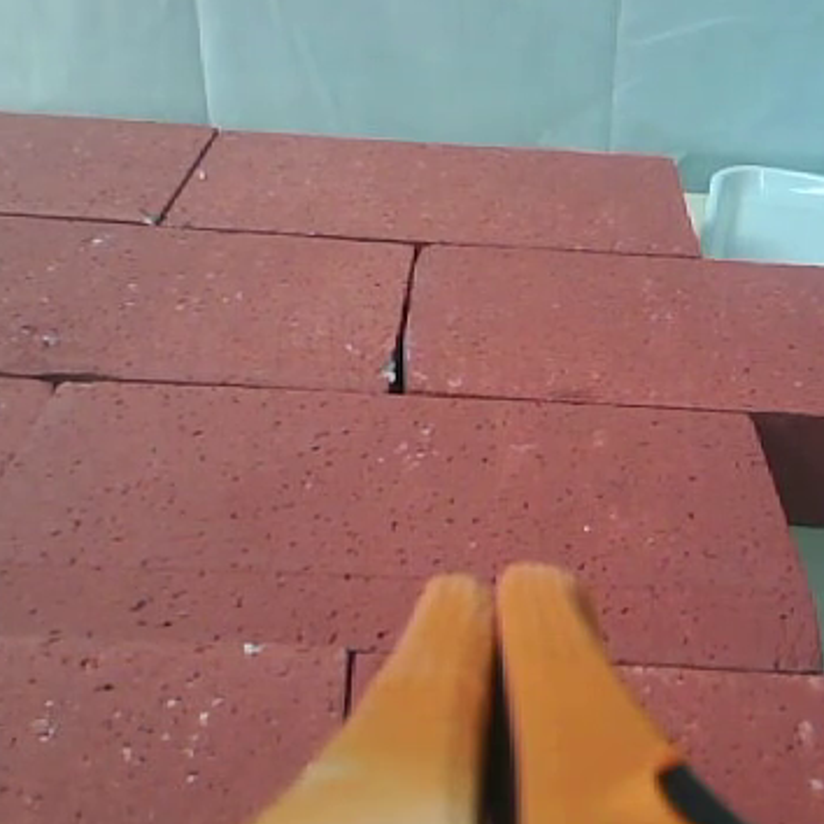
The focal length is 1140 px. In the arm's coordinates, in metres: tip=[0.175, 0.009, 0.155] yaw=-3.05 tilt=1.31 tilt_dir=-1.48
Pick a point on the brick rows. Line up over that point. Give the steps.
Brick rows: at (396, 499)
Spot straight below the gripper: below the image
Offset right in the image ≈ -0.026 m
Offset up in the image ≈ 0.178 m
Image right, in the arm's axes = (cos(yaw), sin(yaw)) = (cos(-3.05), sin(-3.05)) = (-0.996, -0.091)
Image up, in the arm's axes = (-sin(yaw), cos(yaw)) = (0.091, -0.996)
Move = offset right × image right + offset up × image up = -0.026 × (-0.996, -0.091) + 0.178 × (0.091, -0.996) = (0.042, -0.175) m
Target = tip + move = (0.175, 0.009) + (0.042, -0.175) = (0.217, -0.166) m
Distance to move = √(0.042² + (-0.175)²) = 0.180 m
Already lined up (within 0.02 m)? 0.180 ≥ 0.02, so no
